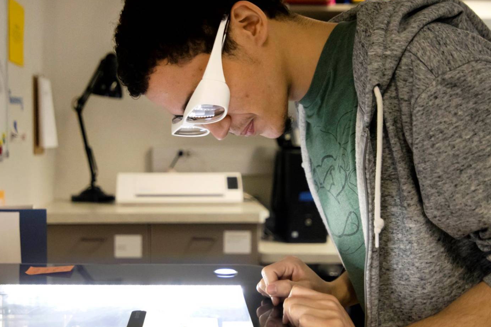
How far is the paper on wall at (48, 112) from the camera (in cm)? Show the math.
Endpoints: (45, 77), (48, 149)
Physical size ≈ 31.9 cm
Apparent size = sqrt((48 - 45)^2 + (149 - 77)^2) = 72 px
Focal length ≈ 540 px
Distance = focal length * physical size / apparent size = 540 * 31.9 / 72 = 239.2 cm
